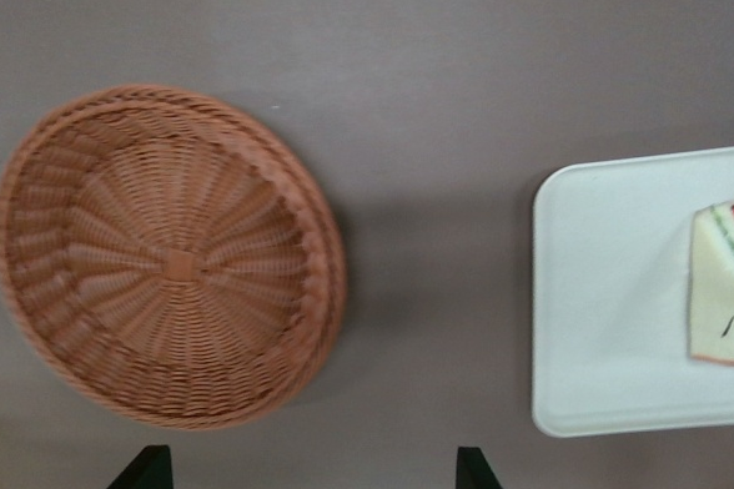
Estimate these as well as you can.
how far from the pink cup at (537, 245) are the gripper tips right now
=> Pink cup not visible
